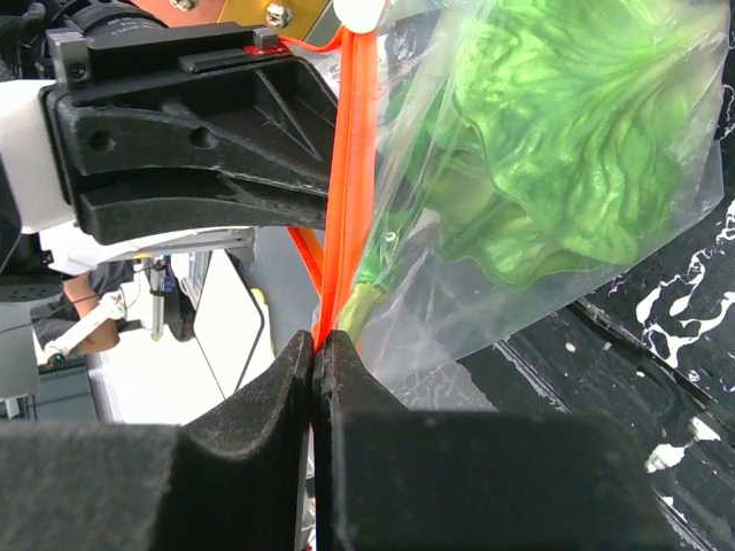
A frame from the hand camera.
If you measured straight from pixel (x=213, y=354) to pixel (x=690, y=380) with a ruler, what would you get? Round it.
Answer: 91 centimetres
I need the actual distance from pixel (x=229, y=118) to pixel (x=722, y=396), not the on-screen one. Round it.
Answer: 30 centimetres
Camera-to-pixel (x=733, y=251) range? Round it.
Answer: 28 centimetres
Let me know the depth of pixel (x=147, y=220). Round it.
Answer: 19 centimetres
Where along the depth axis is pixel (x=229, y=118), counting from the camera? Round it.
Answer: 19 centimetres
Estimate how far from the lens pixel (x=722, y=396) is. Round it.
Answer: 29 centimetres
